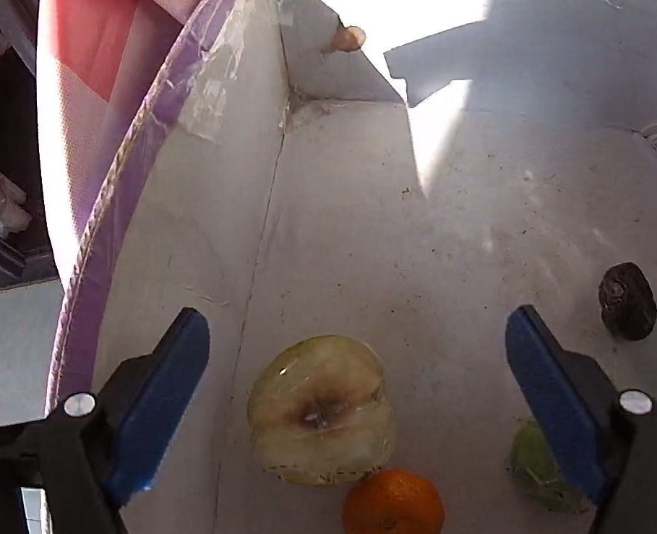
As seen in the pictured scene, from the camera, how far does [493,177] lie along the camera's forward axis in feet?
0.74

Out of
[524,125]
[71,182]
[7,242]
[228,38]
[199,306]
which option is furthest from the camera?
[7,242]

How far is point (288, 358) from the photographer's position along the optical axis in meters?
0.18

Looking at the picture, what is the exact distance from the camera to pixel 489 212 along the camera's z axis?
0.725ft

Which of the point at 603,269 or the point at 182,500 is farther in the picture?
the point at 603,269

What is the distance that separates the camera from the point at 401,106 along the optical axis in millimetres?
245

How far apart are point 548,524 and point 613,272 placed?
0.12 m

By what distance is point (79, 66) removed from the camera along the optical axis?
0.328 ft

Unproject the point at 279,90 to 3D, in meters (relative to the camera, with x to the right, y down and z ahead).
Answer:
(-0.027, -0.092, 0.220)

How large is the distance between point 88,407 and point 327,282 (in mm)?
151

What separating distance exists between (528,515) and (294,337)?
142 millimetres

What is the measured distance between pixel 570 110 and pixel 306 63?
158mm

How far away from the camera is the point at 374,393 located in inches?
6.85

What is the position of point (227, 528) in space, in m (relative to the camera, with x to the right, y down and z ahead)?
(-0.049, 0.126, 0.182)

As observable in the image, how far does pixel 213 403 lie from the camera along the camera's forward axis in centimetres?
18.6

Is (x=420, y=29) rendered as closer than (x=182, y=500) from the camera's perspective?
No

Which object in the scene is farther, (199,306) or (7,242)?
(7,242)

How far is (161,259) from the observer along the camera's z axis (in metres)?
0.14

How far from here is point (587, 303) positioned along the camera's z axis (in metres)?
0.20

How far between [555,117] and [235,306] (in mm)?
210

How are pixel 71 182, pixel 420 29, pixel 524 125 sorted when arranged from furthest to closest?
pixel 524 125
pixel 420 29
pixel 71 182

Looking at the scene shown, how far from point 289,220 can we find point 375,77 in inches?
3.68

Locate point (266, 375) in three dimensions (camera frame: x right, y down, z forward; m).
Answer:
(-0.025, 0.044, 0.177)
